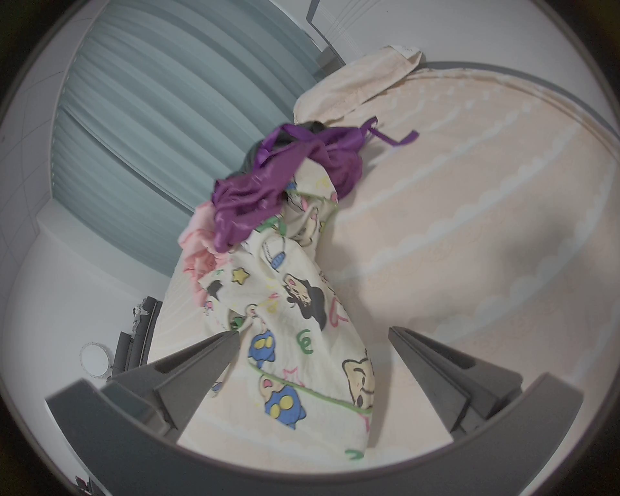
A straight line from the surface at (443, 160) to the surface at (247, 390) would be thirty-five centimetres long.
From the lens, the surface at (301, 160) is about seventeen centimetres away.
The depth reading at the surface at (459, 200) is twelve centimetres.
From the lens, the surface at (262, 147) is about twenty-four centimetres away.
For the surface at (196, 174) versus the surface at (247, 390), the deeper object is the surface at (196, 174).
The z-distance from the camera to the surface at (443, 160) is fourteen centimetres.
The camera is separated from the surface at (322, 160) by eighteen centimetres.
